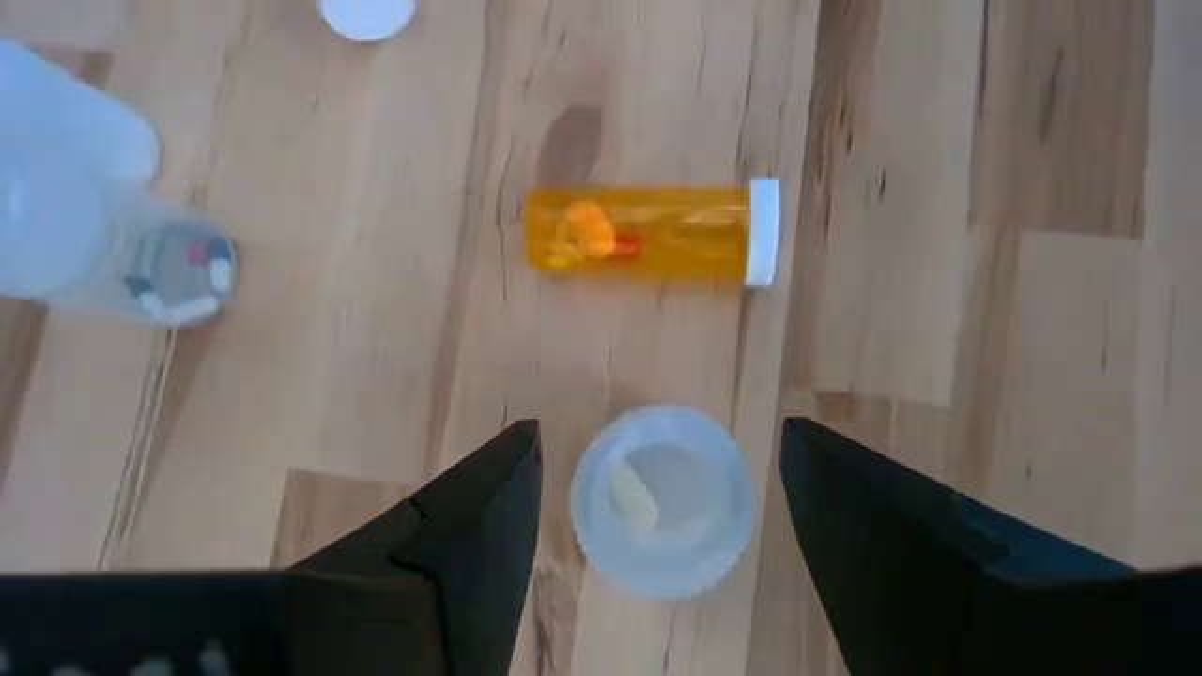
the orange bottle width estimate = 2 cm
max dimension of the orange bottle = 7 cm
